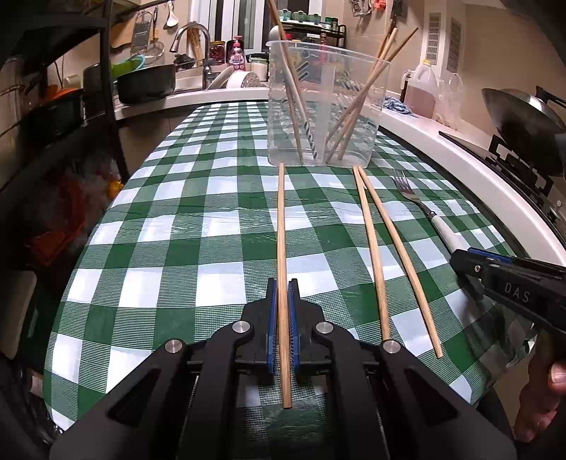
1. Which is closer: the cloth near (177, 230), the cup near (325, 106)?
the cloth
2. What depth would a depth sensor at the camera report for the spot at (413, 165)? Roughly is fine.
about 13 in
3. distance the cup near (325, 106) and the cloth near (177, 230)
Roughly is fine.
about 8 in
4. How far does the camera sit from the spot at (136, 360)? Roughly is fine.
about 3 in
